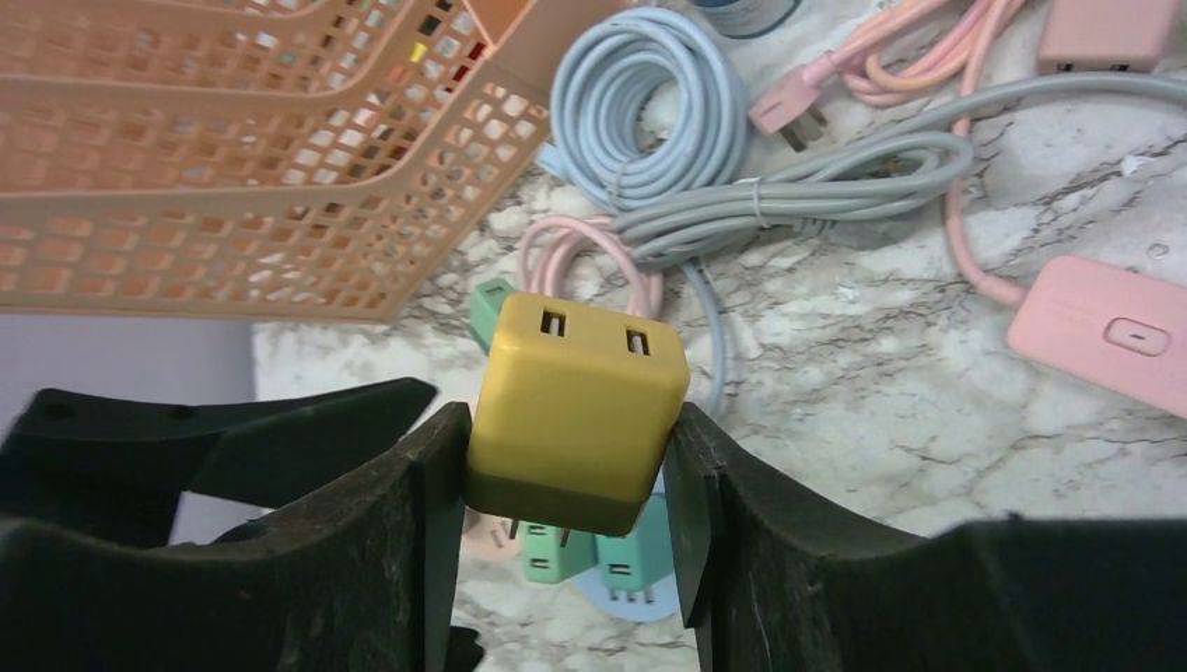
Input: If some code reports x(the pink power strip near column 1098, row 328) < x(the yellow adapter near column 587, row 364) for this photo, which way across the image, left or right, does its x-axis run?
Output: Left
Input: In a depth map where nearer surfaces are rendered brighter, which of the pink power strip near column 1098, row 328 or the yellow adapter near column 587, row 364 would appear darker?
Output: The pink power strip
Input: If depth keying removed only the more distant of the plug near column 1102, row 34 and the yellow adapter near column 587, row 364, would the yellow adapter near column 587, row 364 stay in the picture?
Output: Yes
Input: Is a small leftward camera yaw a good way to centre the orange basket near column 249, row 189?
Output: Yes
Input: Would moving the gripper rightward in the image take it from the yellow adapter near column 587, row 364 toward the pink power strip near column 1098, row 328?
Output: Yes
